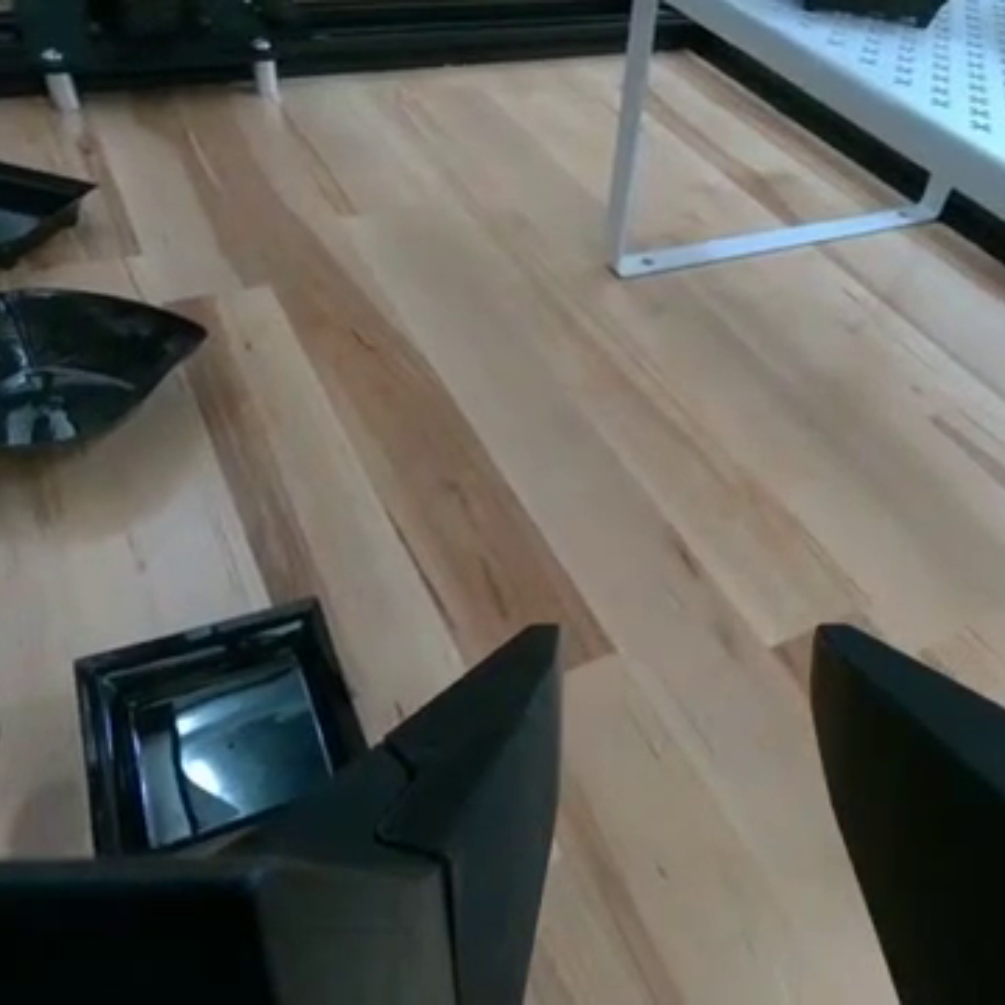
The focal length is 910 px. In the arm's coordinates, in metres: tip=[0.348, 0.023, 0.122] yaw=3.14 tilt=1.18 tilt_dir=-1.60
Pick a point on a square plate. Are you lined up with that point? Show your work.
Square plate: pixel (213, 718)
Spot straight below the gripper: below the image
Gap right in the image: about -0.109 m
Gap up in the image: about 0.067 m
Image right, in the arm's axes = (cos(yaw), sin(yaw)) = (cos(3.14), sin(3.14)) = (-1.000, 0.002)
Image up, in the arm's axes = (-sin(yaw), cos(yaw)) = (-0.002, -1.000)
Move = gap right * image right + gap up * image up = -0.109 * (-1.000, 0.002) + 0.067 * (-0.002, -1.000) = (0.109, -0.067) m
New position = tip + move = (0.348, 0.023) + (0.109, -0.067) = (0.457, -0.044) m
Distance to move = sqrt(0.109^2 + (-0.067)^2) = 0.128 m
Lined up (within 0.02 m)? 0.128 >= 0.02, so no
